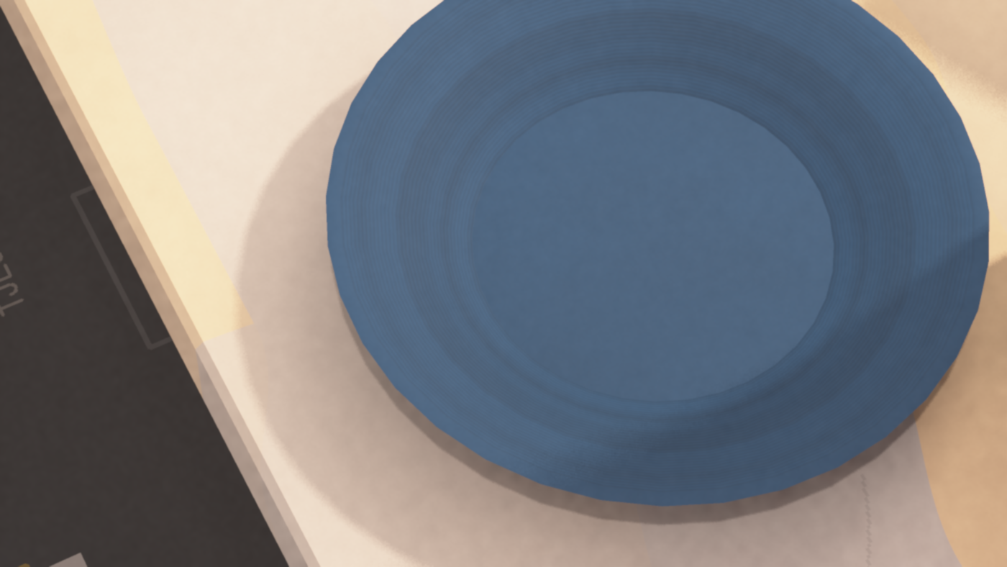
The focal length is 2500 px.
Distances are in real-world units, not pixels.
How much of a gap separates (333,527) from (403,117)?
0.094 meters

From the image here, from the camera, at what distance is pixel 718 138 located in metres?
0.562

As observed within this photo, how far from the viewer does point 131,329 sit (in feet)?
4.447

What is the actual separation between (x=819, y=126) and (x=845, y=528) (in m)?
0.095

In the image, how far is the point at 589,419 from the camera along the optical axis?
1.705 ft

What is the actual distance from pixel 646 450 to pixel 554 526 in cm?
2.5

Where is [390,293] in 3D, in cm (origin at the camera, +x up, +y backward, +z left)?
(-0.2, -52.7, 2.4)

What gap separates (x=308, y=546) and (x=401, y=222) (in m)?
0.074

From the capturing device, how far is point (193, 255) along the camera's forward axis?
0.549 metres

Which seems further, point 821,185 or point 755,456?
point 821,185

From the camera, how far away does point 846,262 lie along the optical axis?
54.4 centimetres

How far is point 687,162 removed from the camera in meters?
0.558

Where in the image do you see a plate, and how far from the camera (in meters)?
(658, 237), 0.548 meters

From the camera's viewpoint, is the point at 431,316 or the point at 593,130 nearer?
the point at 431,316

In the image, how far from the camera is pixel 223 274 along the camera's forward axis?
0.547m

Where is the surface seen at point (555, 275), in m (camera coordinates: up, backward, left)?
(0.002, -0.543, -0.011)

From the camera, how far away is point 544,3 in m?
0.566

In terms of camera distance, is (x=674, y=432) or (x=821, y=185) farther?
(x=821, y=185)
